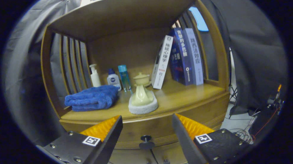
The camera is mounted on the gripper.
1. dist the surface at (176, 55) to the folded blue towel at (91, 98) in m? Digits only.
0.362
2. Is the gap between the camera and the countertop at (180, 93) smaller than 0.65 meters?
Yep
3. Please report the distance between the lens and the folded blue towel at (91, 98). In m, please. Digits only.
0.255
4. Distance of the pump bottle at (94, 76) from the lens in m? Digits only.
0.452
5. Estimate depth: the small white bottle at (113, 79). In m, please. Digits only.
0.473
6. Could you estimate how far the surface at (175, 64) is from the camera in m? Digits only.
0.426
